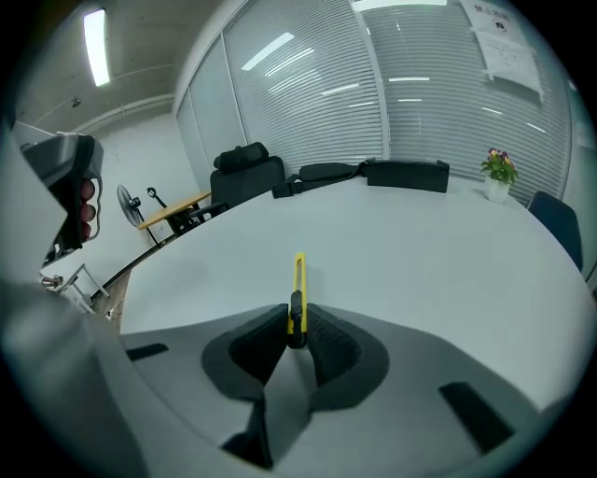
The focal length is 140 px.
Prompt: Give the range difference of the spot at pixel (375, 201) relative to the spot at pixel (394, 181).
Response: -5 cm.

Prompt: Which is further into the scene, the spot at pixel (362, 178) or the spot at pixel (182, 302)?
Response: The spot at pixel (362, 178) lies farther out.

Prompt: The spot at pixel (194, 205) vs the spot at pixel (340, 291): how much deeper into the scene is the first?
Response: Something like 118 cm.

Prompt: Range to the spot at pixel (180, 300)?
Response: Looks like 16 cm.

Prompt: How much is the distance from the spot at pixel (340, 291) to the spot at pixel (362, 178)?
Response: About 51 cm apart.

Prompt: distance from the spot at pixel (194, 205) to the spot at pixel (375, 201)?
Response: approx 168 cm

